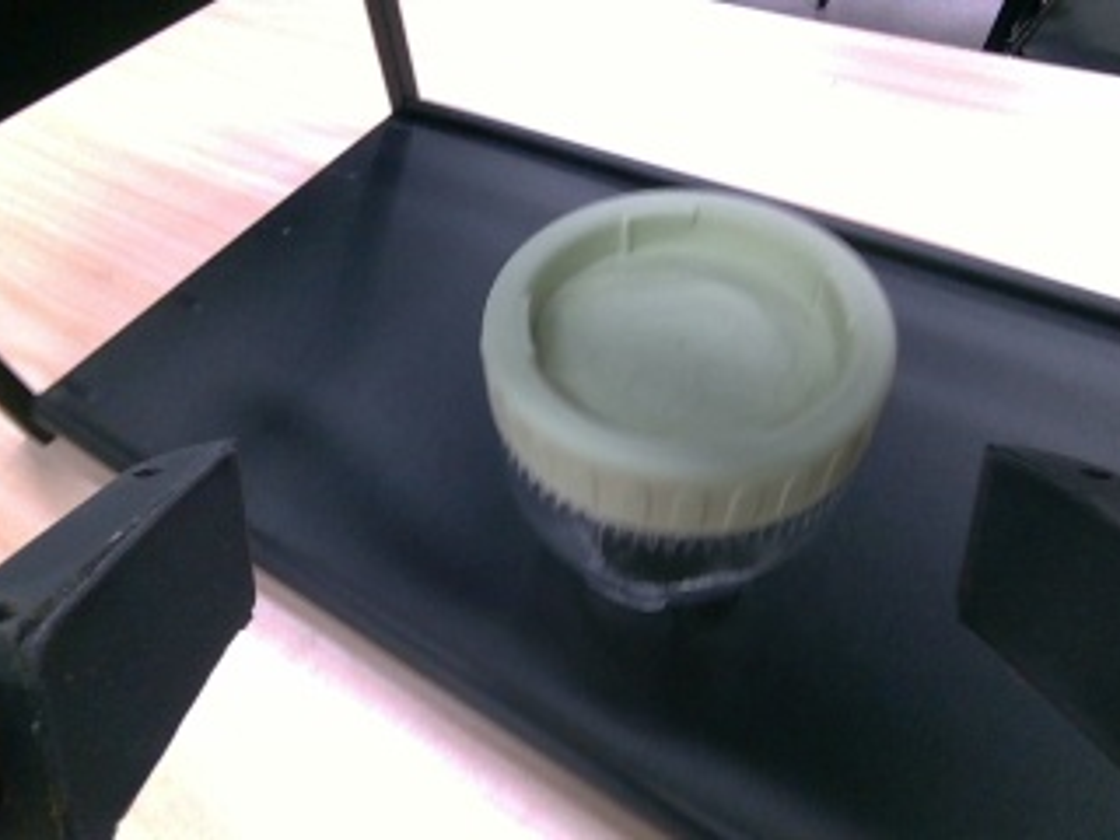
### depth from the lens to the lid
That's 15.4 cm.

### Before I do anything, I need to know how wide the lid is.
I'd put it at 7.6 cm.

